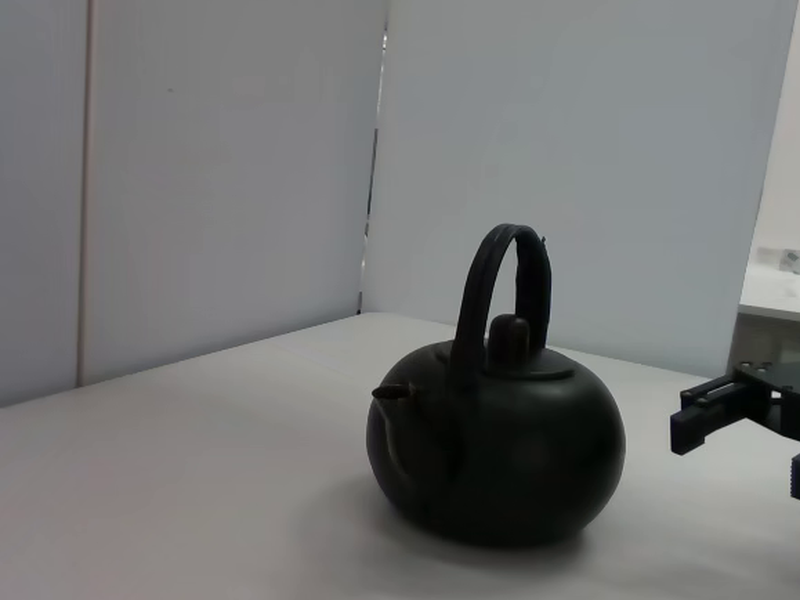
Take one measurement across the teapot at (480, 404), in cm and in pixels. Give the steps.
Real span ≈ 11.5 cm
Edge pixels: (368, 455), (577, 362)
Span in pixels = √((577 − 368)² + (455 − 362)²) = 229 px
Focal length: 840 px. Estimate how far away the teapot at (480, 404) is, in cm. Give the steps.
Depth = focal length × real span ÷ span in pixels = 840 × 11.5 ÷ 229 = 42.2 cm
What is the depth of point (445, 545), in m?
0.416
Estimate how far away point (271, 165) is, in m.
0.761
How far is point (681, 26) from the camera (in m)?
0.796
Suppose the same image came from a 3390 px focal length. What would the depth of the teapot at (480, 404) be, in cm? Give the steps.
Depth = focal length × real span ÷ span in pixels = 3390 × 11.5 ÷ 229 = 170.2 cm
